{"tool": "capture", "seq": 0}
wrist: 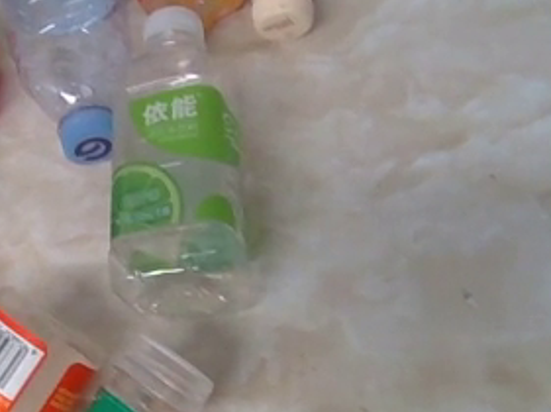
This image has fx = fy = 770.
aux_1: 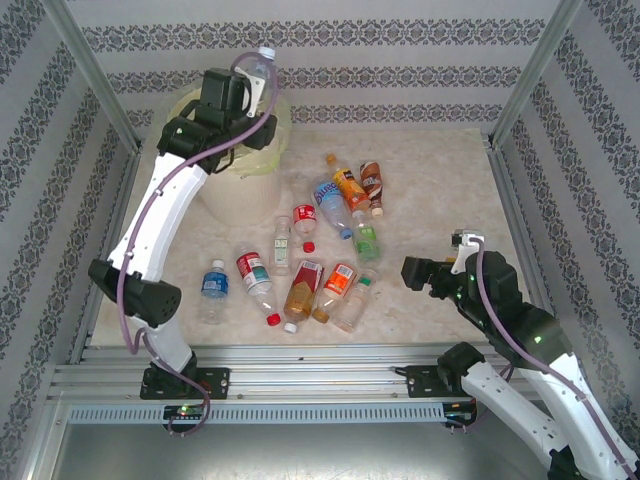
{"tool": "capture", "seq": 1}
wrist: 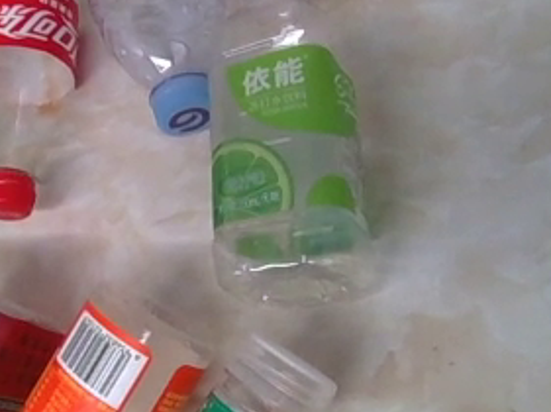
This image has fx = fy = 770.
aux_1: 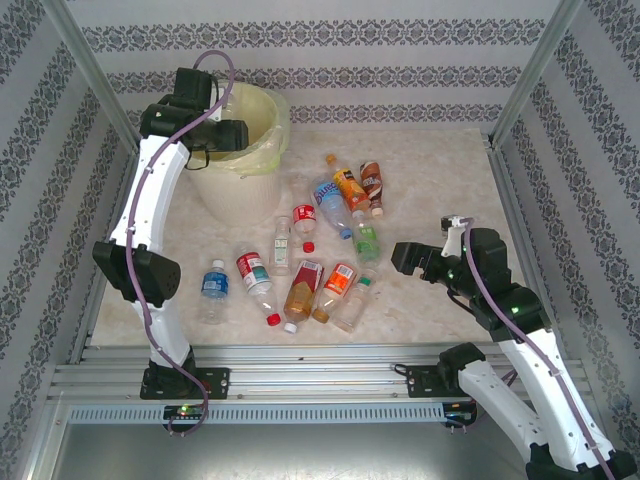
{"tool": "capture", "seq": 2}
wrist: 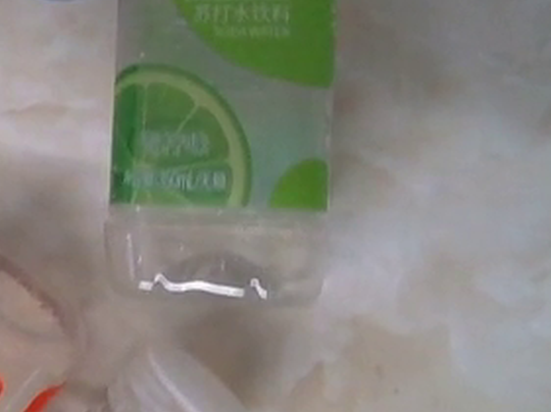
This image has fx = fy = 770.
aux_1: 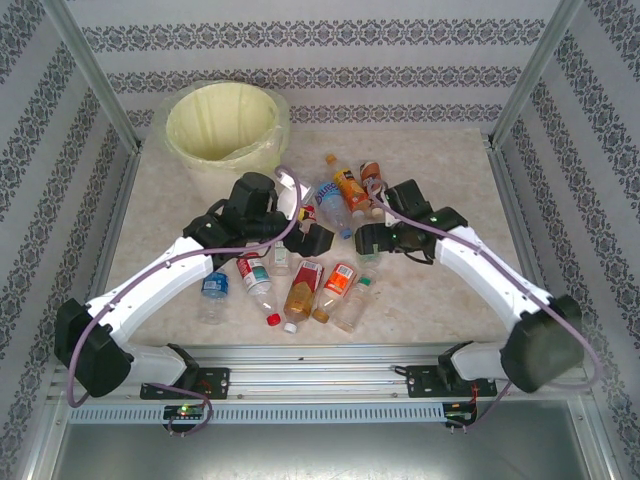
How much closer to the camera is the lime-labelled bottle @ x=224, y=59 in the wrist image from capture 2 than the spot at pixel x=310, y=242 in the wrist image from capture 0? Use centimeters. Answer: 18.5 centimeters
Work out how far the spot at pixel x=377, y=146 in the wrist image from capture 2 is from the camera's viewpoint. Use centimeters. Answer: Approximately 24.2 centimeters
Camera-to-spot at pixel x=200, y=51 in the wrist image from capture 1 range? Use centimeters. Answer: Approximately 35.8 centimeters
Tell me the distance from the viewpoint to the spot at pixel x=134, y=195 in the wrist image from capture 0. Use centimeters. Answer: Approximately 33.8 centimeters
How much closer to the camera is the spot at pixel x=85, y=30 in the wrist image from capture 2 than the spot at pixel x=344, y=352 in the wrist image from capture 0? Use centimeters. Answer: 9.7 centimeters
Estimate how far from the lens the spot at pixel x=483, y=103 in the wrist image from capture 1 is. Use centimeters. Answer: Approximately 34.4 centimeters
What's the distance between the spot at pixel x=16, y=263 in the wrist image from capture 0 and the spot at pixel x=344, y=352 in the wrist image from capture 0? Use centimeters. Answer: Approximately 18.0 centimeters
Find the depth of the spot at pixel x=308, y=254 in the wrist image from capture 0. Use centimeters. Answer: Approximately 37.0 centimeters
